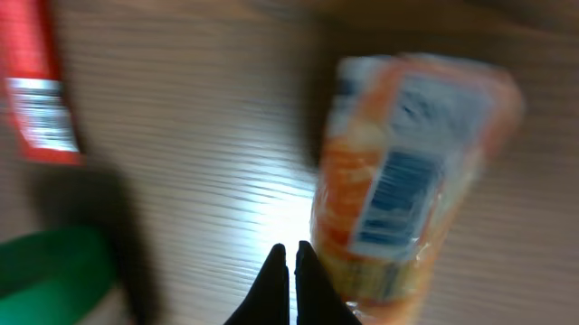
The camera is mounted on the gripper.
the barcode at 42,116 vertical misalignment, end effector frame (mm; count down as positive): -36
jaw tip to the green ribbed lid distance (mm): 96
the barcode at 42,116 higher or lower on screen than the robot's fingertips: higher
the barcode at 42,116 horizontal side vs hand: left
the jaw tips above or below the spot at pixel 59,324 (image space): above
